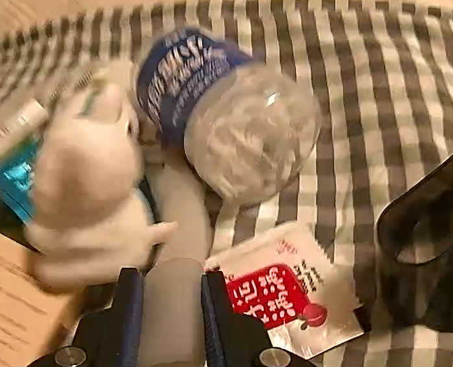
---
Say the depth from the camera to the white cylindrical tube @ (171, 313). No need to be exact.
Somewhere near 11 cm.
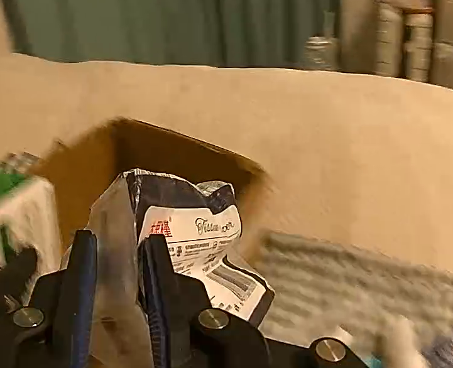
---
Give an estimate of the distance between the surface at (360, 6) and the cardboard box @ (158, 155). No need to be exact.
They're about 203 cm apart.
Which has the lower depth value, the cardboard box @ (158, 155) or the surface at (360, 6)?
I'd say the cardboard box @ (158, 155).
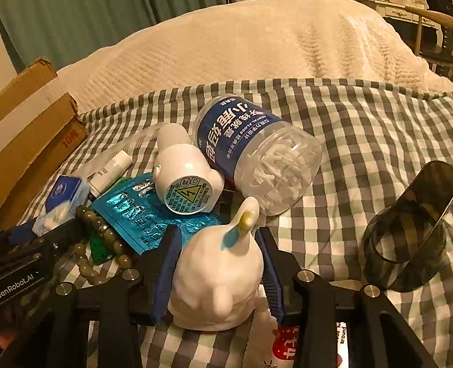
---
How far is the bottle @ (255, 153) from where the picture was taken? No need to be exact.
Its depth is about 14 cm.
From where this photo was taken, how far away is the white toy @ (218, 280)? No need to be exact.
It's 8 cm away.
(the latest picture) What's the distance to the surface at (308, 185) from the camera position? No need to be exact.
About 16 cm from the camera.
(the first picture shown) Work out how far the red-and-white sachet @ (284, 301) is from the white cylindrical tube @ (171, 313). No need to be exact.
5 cm
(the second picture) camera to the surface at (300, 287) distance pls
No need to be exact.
The surface at (300, 287) sits about 44 cm away.
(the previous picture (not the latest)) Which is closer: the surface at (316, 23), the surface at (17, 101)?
It looks like the surface at (17, 101) is nearer.
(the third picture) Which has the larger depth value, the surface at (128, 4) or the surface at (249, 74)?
I'd go with the surface at (128, 4).
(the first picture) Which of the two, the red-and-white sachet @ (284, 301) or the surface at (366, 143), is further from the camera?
The surface at (366, 143) is farther.
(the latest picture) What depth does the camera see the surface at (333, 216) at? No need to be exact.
It's roughly 15 cm from the lens.
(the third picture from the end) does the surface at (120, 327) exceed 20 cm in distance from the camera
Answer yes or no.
no
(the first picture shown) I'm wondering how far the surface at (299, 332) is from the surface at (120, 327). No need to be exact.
About 7 cm, straight-line.
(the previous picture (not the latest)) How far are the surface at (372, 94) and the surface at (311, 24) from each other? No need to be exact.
Close to 180 cm.
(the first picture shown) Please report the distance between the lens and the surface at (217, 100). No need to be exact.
It's 17 cm away.
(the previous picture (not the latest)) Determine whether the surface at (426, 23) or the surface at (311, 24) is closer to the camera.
The surface at (426, 23), it seems.
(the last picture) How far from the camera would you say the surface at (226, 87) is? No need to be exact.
Roughly 25 cm.
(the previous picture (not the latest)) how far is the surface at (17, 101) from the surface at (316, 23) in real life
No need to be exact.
My estimate is 196 cm.
